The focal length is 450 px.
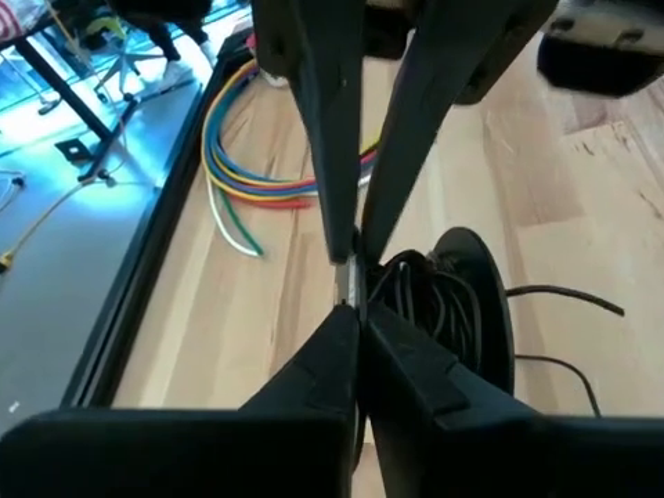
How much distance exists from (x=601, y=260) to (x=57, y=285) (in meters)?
2.262

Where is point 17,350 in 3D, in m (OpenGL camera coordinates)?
(-1.337, -0.432, -1.810)

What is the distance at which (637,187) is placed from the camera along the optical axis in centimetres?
29.8

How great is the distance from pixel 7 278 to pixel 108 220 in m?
0.632

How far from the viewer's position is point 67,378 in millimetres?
1598

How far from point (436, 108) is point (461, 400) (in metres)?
0.075

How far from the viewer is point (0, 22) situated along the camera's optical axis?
1.780m

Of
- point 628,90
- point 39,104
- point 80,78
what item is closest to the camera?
point 628,90

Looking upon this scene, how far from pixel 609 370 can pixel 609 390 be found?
0.011 metres

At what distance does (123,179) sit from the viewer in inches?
95.67

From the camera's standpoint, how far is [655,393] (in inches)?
8.84

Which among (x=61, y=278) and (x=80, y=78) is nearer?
(x=61, y=278)

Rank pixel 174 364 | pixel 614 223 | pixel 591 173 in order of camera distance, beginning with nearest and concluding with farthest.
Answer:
pixel 614 223
pixel 591 173
pixel 174 364

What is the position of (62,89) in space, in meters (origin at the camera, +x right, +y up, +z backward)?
(-1.567, 0.930, -2.511)

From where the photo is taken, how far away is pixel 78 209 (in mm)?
2401

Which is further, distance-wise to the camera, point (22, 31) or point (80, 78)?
point (80, 78)

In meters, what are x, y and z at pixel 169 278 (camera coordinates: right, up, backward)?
(-0.154, -0.028, -0.416)

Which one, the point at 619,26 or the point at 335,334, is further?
the point at 619,26

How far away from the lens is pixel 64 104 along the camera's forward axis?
3.449 metres

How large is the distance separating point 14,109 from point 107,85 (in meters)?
1.132

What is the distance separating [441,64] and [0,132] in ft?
15.059

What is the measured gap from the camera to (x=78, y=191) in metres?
2.544

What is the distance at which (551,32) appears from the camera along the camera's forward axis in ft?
0.508
